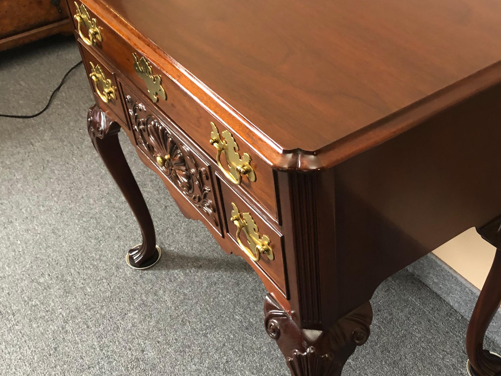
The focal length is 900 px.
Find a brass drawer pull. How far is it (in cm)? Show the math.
Location: (231, 156)
Endpoints: (210, 122), (251, 180)
Apparent size = √((251 - 210)² + (180 - 122)²) = 71 px
Physical size ≈ 9.6 cm
Distance from the camera = focal length · physical size / apparent size = 900 · 9.6 / 71 = 121.7 cm
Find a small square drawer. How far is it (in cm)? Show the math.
Location: (253, 237)
Endpoints: (217, 176), (288, 295)
Apparent size = √((288 - 217)² + (295 - 176)²) = 139 px
Physical size ≈ 19.9 cm
Distance from the camera = focal length · physical size / apparent size = 900 · 19.9 / 139 = 128.8 cm
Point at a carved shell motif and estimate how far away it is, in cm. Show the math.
Location: (172, 158)
Endpoints: (126, 97), (217, 226)
Apparent size = √((217 - 126)² + (226 - 97)²) = 158 px
Physical size ≈ 25.2 cm
Distance from the camera = focal length · physical size / apparent size = 900 · 25.2 / 158 = 143.5 cm
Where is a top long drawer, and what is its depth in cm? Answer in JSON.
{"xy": [180, 108], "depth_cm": 130.0}
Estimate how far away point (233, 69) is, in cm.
119.0
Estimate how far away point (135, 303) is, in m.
1.966
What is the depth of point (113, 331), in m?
1.900
